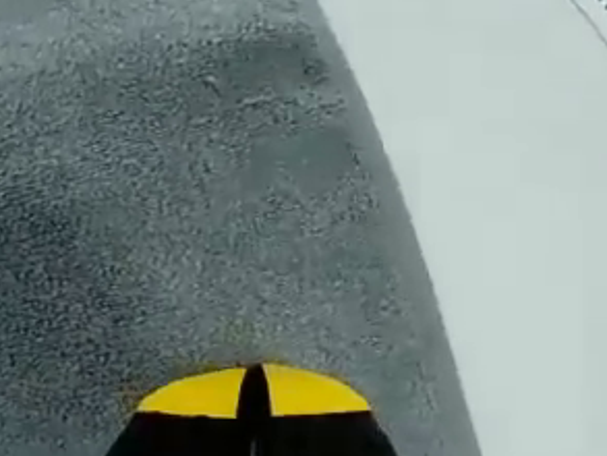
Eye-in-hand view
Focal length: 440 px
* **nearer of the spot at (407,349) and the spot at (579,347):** spot at (407,349)
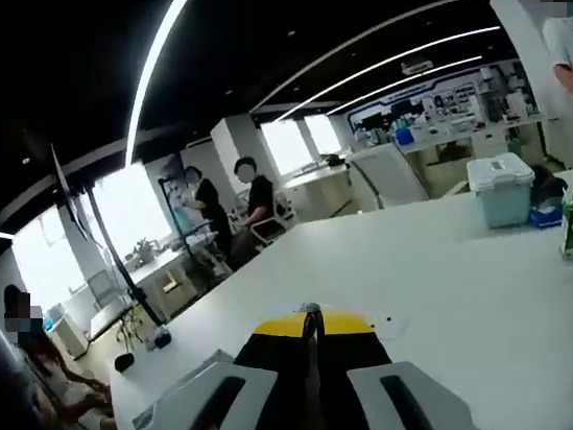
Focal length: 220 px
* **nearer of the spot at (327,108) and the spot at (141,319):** spot at (141,319)
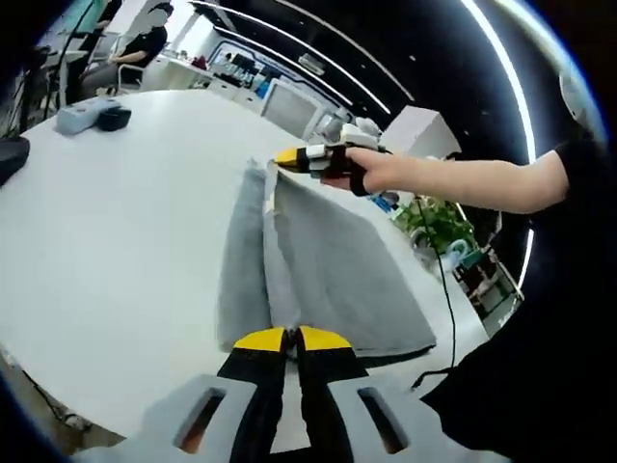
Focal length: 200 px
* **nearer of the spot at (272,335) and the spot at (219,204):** spot at (272,335)
